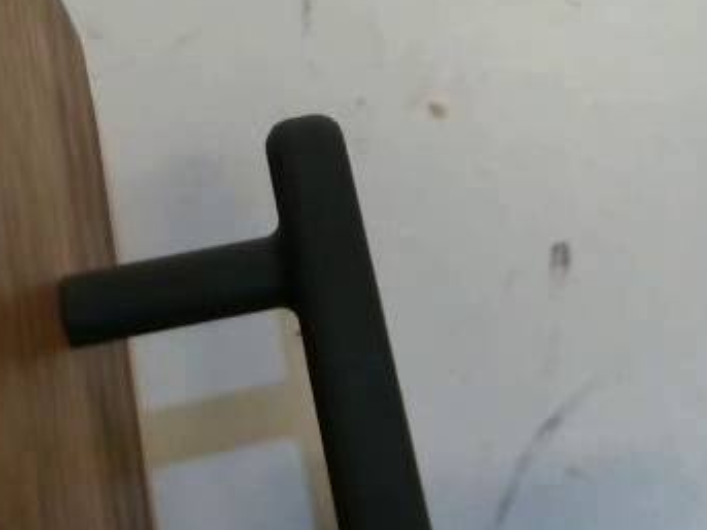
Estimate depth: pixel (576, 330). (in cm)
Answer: 27.7
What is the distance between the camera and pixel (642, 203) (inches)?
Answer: 11.4
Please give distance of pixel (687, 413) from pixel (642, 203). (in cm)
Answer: 5.2
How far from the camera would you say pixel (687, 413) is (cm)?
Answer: 26.6
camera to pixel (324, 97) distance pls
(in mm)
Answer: 312
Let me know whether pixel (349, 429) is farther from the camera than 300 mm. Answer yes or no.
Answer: no
